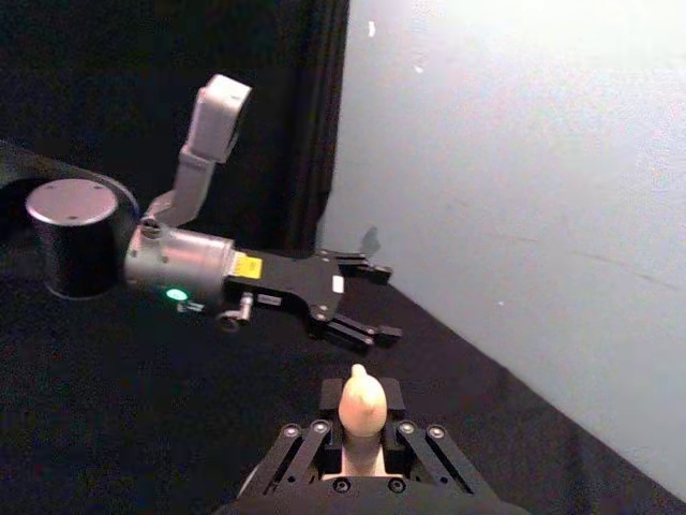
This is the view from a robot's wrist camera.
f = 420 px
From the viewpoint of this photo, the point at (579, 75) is 46.3 centimetres away.
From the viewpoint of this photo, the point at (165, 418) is 36.4 centimetres away.
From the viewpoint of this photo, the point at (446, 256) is 65.5 centimetres away.
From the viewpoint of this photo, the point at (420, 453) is 12.4 centimetres away.
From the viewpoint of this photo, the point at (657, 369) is 39.7 centimetres away.
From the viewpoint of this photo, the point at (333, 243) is 98.4 centimetres away.
